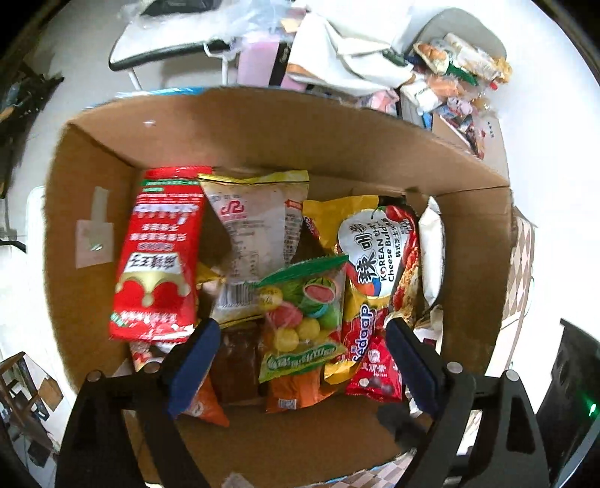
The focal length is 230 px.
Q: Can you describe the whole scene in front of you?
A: You are looking down into an open cardboard box holding colorful snack and food packets, with two dark gripper arms reaching in from the bottom. Beyond the box are a pale floor, a seat with bags and cloth on it, and another pile of packaged items at the upper right.
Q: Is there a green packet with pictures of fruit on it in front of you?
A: Yes, a green packet with fruit pictures lies among the other packs.
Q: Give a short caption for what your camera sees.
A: Cardboard box of packaged snacks
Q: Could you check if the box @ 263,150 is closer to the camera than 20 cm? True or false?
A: True.
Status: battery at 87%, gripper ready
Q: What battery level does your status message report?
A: 87%
